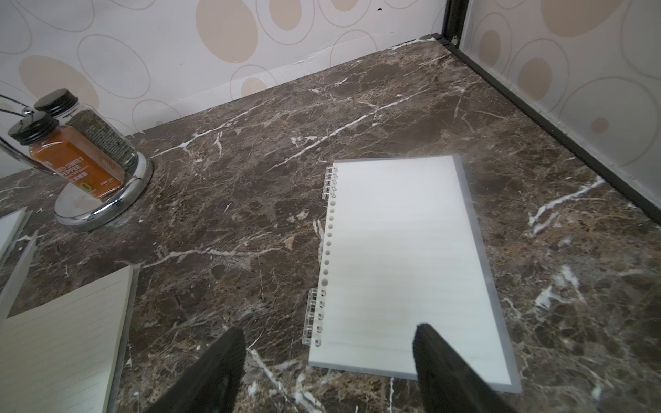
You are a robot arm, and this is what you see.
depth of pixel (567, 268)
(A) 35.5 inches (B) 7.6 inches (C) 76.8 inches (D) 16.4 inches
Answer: (B) 7.6 inches
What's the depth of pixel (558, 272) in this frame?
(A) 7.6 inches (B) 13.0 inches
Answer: (A) 7.6 inches
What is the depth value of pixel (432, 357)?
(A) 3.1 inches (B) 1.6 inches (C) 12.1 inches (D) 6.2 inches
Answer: (A) 3.1 inches
